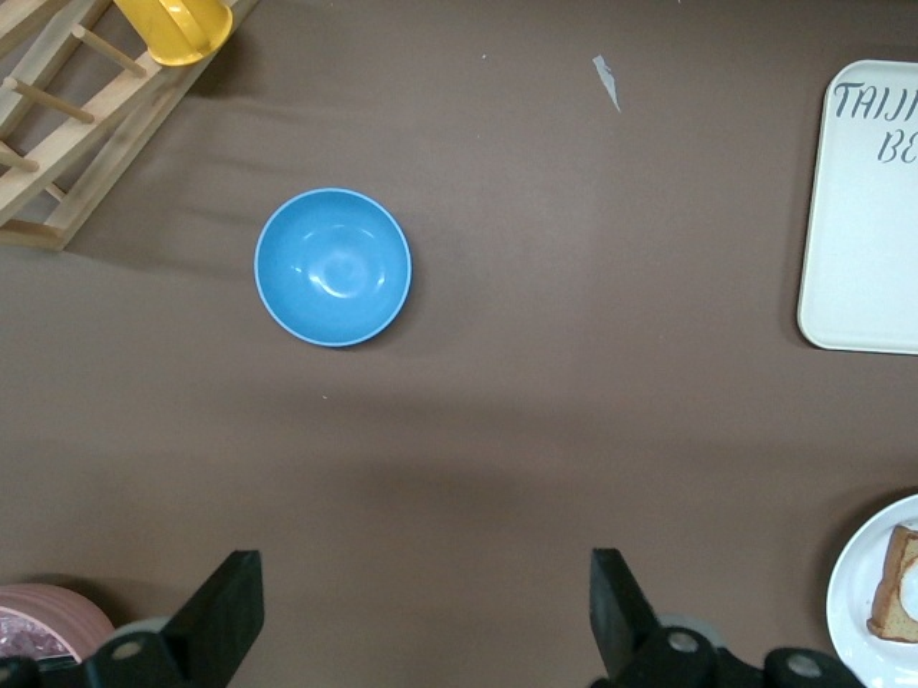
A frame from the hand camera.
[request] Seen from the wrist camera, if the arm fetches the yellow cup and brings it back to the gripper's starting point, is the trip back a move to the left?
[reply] No.
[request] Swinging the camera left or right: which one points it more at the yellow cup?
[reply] Left.
